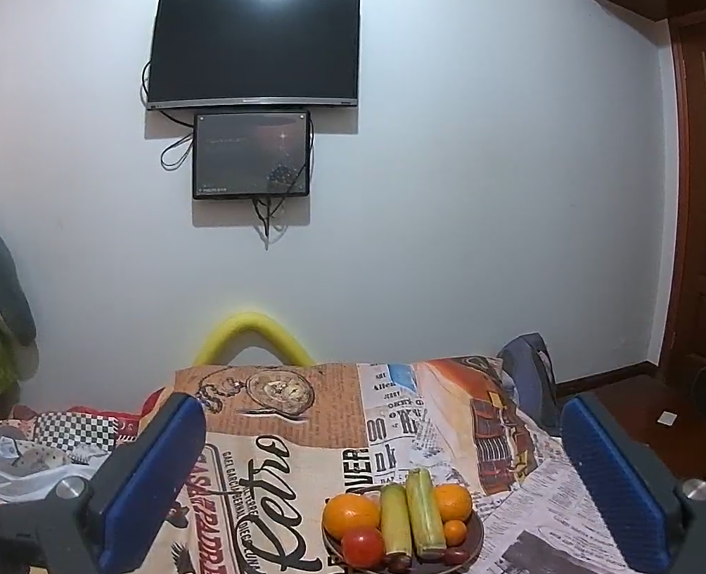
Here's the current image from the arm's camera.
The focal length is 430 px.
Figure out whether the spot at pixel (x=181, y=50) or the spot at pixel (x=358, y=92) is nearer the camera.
The spot at pixel (x=181, y=50).
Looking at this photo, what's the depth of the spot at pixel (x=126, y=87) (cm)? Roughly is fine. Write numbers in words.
One hundred twenty-seven centimetres.
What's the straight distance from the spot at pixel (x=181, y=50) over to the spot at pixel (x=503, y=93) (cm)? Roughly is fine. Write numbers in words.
One hundred twenty-four centimetres.
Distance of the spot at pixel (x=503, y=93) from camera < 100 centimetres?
No.
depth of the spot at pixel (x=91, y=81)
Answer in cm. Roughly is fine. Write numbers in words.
One hundred twenty-three centimetres.
